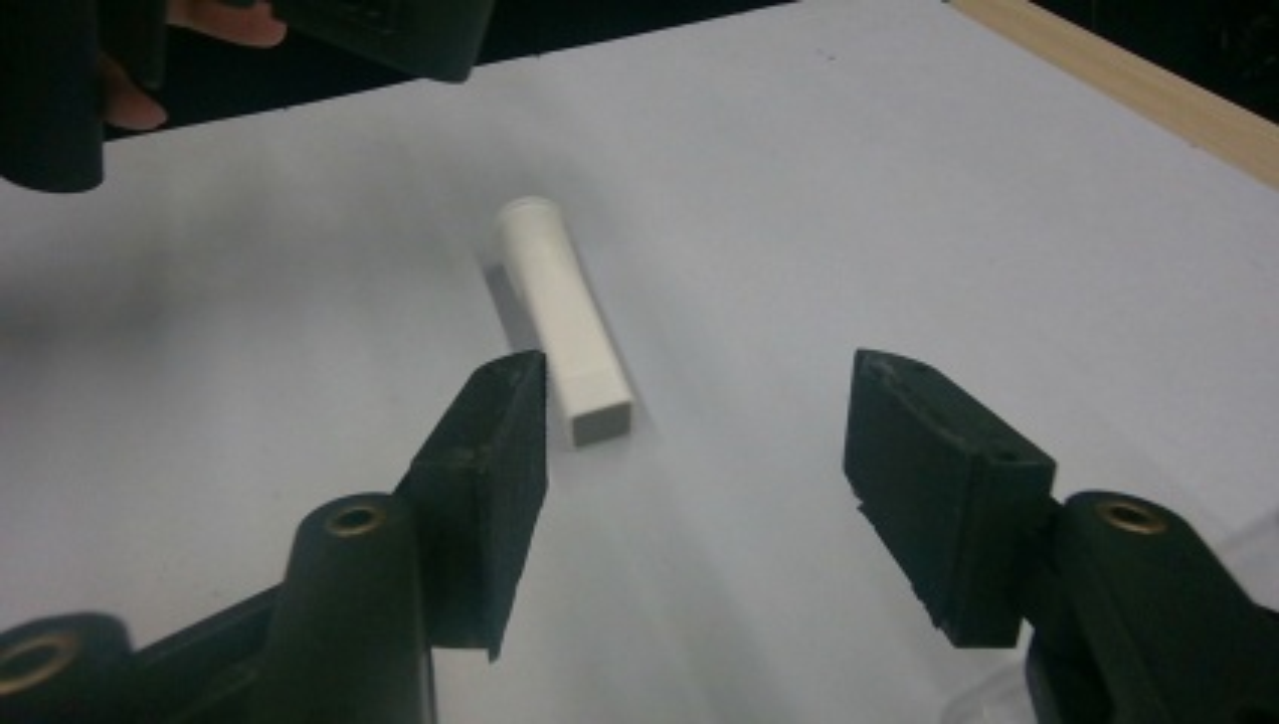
Input: Before I do anything, I need to know how wide the white tube is.
Output: 18 mm
Input: distance camera the white tube
Options: 184 mm | 61 mm | 35 mm | 106 mm
Output: 184 mm
